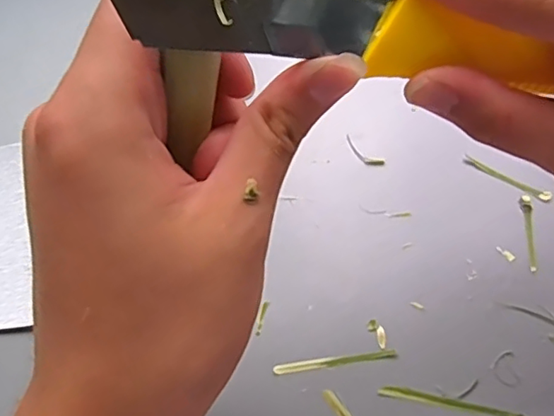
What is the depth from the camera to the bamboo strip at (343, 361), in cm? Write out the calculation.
Edges: (272, 371), (396, 352)
Actual span parallel to the image plane ≈ 5.8 cm
Span in pixels = √((396 - 272)² + (371 - 352)²) = 125 px
Focal length ≈ 560 px
Distance = focal length · actual span / span in pixels = 560 · 5.8 / 125 = 26.0 cm
